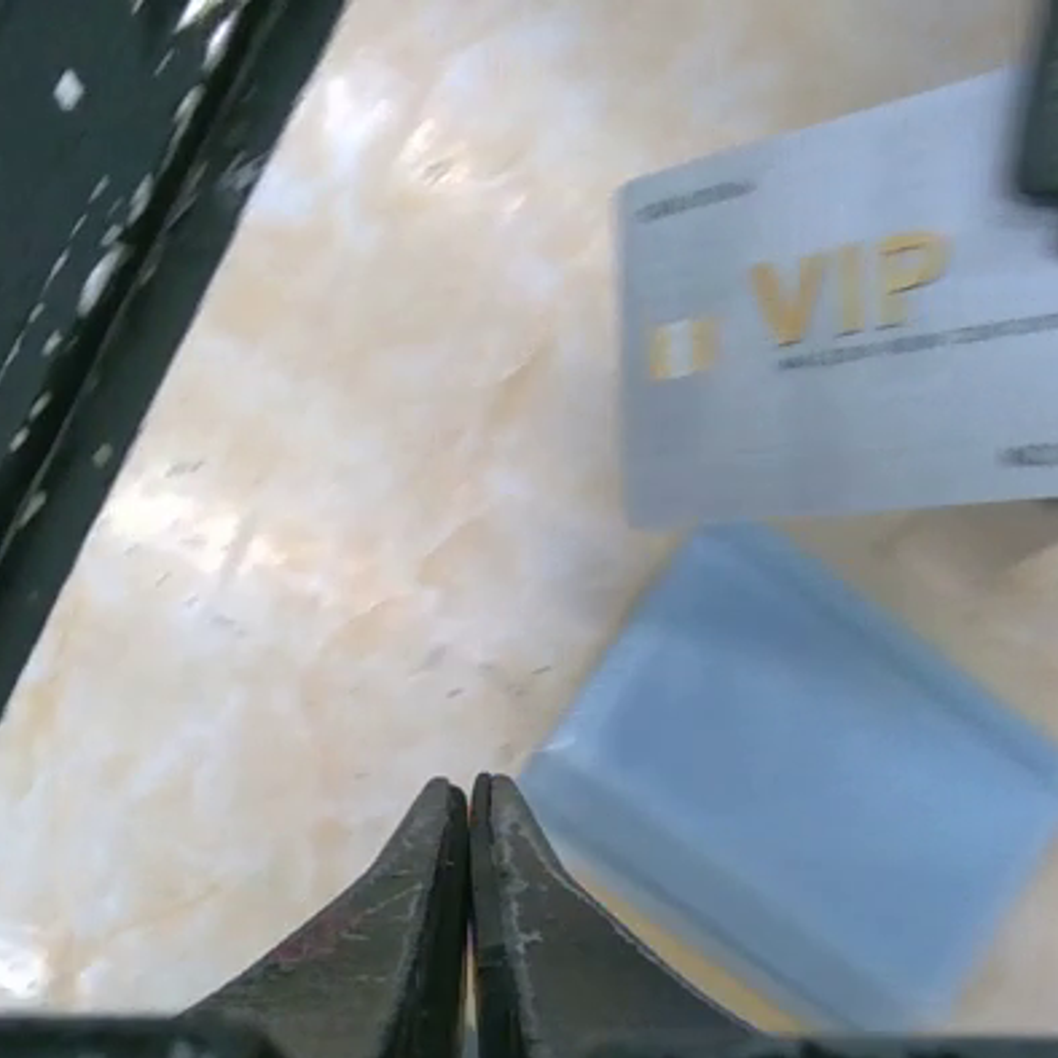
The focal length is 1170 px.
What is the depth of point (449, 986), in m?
0.094
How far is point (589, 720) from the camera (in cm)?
22.7
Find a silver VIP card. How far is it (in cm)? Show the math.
Position in the image: (906, 350)
Opposite edges: (931, 92), (962, 502)
Size in the image = sqrt((962 - 931)^2 + (502 - 92)^2) = 411 px
Physical size: about 5.2 cm
Depth = focal length * physical size / size in the image = 1170 * 5.2 / 411 = 14.8 cm
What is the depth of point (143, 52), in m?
0.235
